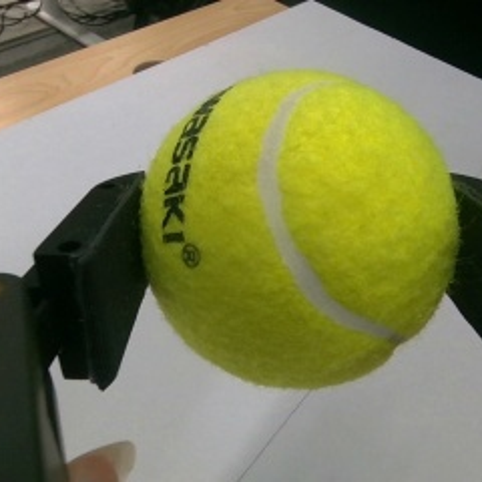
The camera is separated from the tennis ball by 0.074 m.
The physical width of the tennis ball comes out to 0.063 m.
